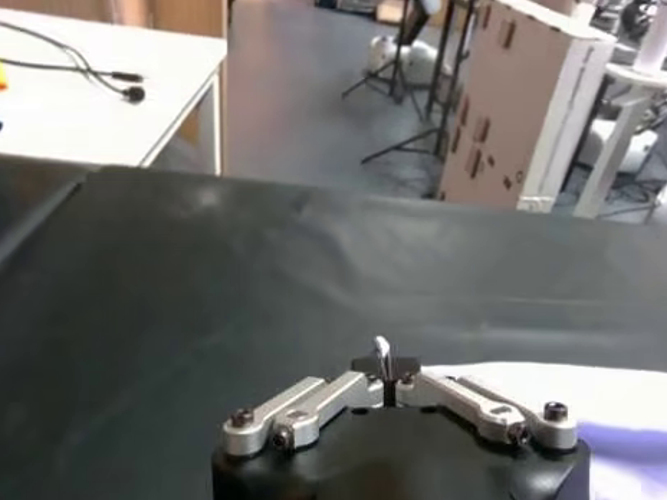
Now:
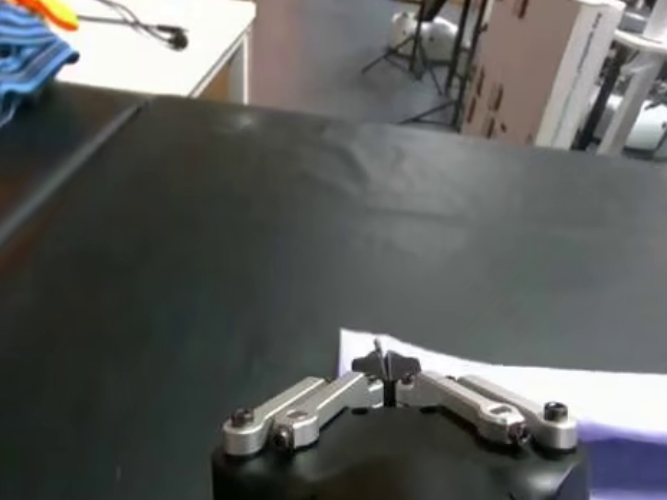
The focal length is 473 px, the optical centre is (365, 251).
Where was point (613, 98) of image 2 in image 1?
[598, 122]
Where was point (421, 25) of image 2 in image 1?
[401, 49]
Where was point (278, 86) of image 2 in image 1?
[254, 118]
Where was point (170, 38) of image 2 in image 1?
[125, 89]
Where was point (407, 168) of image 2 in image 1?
[402, 257]
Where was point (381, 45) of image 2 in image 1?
[361, 69]
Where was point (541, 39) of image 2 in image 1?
[529, 72]
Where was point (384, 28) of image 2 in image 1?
[363, 51]
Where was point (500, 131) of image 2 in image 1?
[488, 164]
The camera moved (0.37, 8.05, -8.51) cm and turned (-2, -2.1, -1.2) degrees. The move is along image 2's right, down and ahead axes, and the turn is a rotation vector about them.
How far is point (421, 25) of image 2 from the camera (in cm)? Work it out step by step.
Same point in image 1: (401, 49)
Lens distortion: small
Without the rotation = (401, 49) rotated by (2, 2.1, 1.2) degrees = (424, 29)
Disparity in y = 29 − 25 = 4 px, too small to triangulate
Depth ≈ 346.7 cm
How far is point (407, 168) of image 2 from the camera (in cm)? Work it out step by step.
Same point in image 1: (402, 257)
Lens distortion: small
Without the rotation = (402, 257) rotated by (2, 2.1, 1.2) degrees = (420, 241)
Disparity in y = 241 − 168 = 73 px
Pixels from centre = 241 − 251 = -10 px
Depth = (focal length × move down − pixels from centre × move ahead) / disparity = (473 × 8.05 − (-10) × (-8.51)) / 73 = (3807.65 − 85.1) / 73 = 3722.55 / 73 = 51.0 cm
